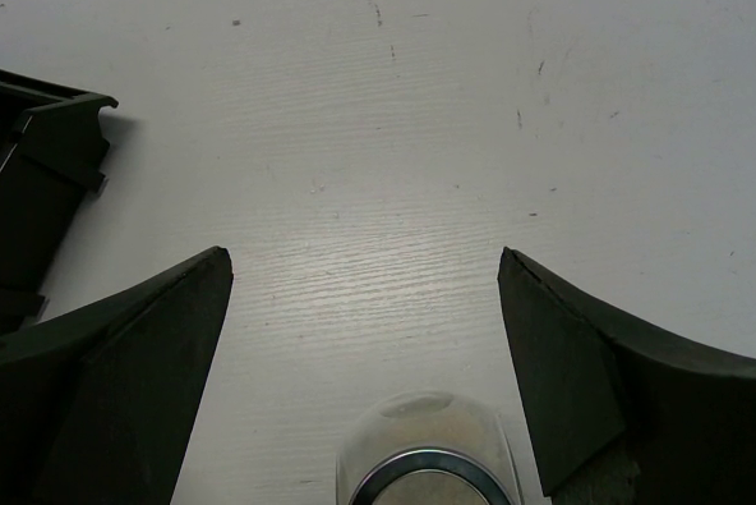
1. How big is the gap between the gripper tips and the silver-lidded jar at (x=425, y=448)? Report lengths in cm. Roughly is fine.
9 cm
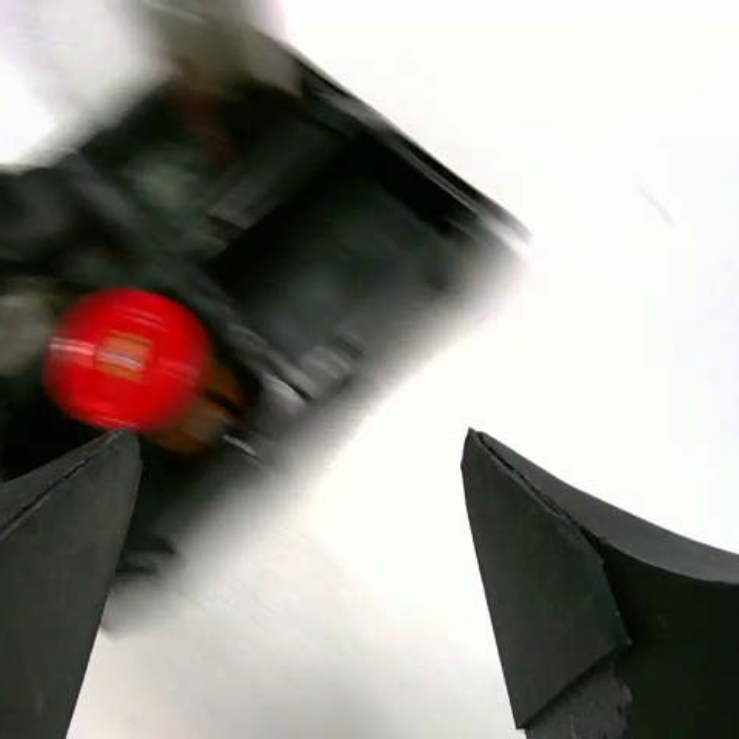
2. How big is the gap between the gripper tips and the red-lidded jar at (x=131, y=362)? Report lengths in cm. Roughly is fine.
14 cm
